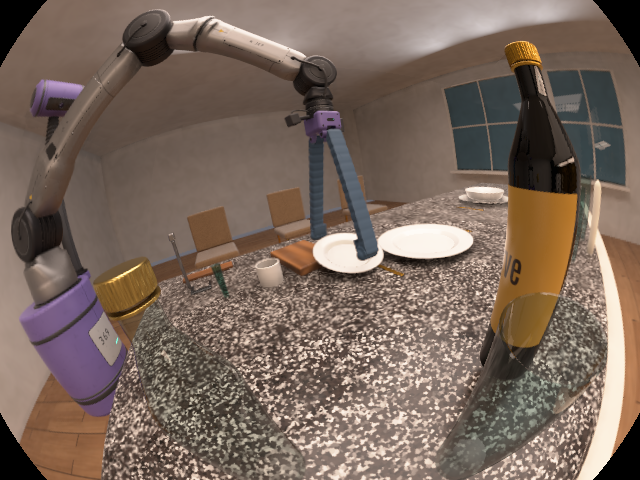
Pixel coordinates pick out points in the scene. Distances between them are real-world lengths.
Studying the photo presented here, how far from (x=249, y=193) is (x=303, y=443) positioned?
571.6 centimetres

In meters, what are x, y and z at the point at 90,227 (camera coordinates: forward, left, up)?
(2.688, 4.662, 0.254)

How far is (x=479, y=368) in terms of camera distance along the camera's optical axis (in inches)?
7.26

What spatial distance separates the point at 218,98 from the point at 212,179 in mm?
2081

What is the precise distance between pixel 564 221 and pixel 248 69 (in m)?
3.92

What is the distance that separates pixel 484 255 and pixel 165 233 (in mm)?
5908

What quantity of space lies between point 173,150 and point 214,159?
1124mm

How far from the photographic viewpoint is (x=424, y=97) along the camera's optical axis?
13.094 feet

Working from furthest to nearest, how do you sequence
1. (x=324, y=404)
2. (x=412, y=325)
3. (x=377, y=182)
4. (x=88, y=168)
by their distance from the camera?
1. (x=377, y=182)
2. (x=88, y=168)
3. (x=412, y=325)
4. (x=324, y=404)

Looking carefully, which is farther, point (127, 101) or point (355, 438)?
point (127, 101)

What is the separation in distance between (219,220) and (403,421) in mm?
2647

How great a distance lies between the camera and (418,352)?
244mm

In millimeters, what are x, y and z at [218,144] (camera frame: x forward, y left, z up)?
(4741, 2548, 2397)

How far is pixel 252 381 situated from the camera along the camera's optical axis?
243 mm

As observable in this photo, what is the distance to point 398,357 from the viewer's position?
0.25 meters

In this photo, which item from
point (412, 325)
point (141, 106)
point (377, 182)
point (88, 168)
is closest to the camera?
point (412, 325)

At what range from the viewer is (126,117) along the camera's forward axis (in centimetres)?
240.2

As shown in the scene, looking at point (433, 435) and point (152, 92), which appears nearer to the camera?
point (433, 435)

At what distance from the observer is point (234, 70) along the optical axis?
2.52 metres

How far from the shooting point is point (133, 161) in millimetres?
3754

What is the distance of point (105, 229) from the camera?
10.934 ft

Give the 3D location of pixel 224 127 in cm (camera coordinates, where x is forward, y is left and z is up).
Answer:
(470.5, 242.8, 286.0)

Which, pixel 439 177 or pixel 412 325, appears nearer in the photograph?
pixel 412 325
